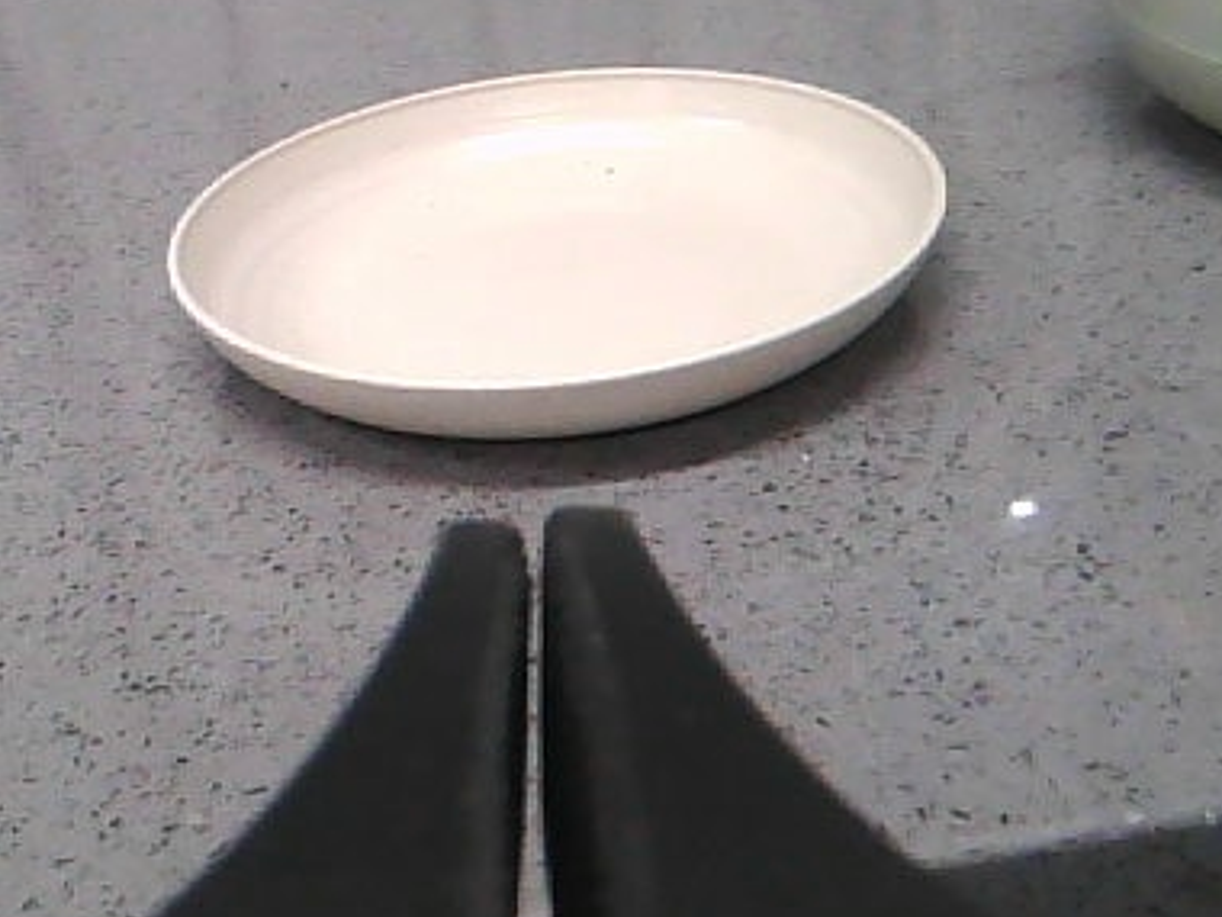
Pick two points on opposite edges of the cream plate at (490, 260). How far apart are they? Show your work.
Actual span ≈ 18.0 cm
Edges: (173, 291), (944, 218)
Span in the image = √((944 − 173)² + (291 − 218)²) = 774 px
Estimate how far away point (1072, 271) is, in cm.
38.5
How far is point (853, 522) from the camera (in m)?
0.299
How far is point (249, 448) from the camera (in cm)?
34.7
